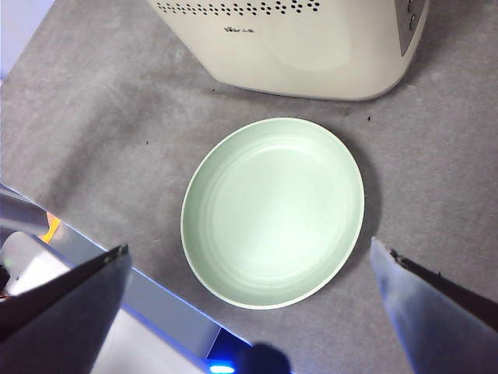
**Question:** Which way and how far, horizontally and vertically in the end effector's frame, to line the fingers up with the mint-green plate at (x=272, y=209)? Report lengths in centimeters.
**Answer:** The alignment correction needed for the mint-green plate at (x=272, y=209) in the end effector's frame is 1.9 centimeters to the right and 8.7 centimeters down.

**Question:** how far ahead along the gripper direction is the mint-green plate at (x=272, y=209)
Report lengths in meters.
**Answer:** The axial distance from the jaws to the mint-green plate at (x=272, y=209) is 0.225 meters.

